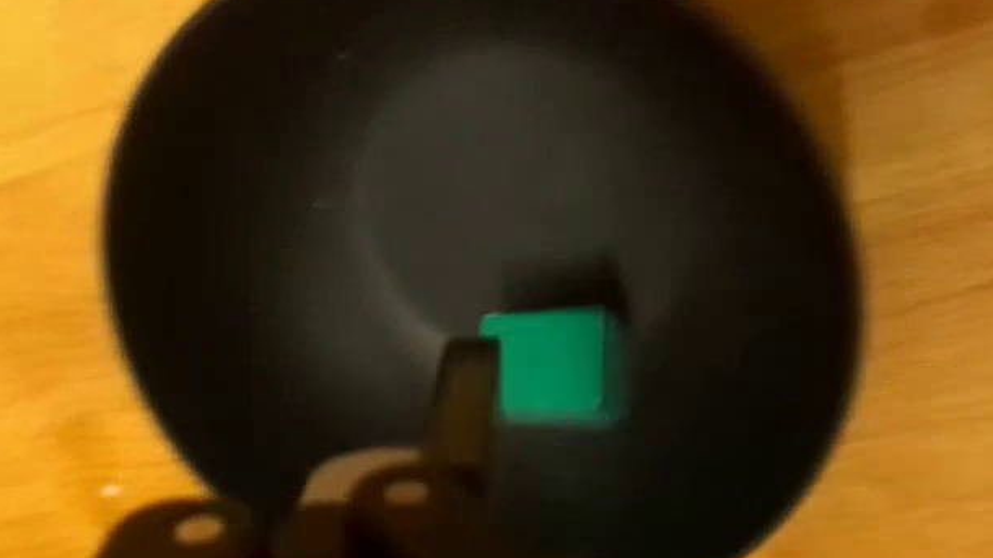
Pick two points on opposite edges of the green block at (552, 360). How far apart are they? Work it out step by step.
Physical size ≈ 3.2 cm
Edge pixels: (549, 309), (556, 426)
Apparent size = √((556 - 549)² + (426 - 309)²) = 117 px
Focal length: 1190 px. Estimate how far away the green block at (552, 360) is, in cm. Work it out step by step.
Depth = focal length × physical size / apparent size = 1190 × 3.2 / 117 = 32.5 cm
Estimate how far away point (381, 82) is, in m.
0.304
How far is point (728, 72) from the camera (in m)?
0.256
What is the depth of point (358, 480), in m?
0.119
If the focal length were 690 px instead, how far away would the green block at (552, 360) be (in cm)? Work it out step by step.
Depth = focal length × physical size / apparent size = 690 × 3.2 / 117 = 18.9 cm
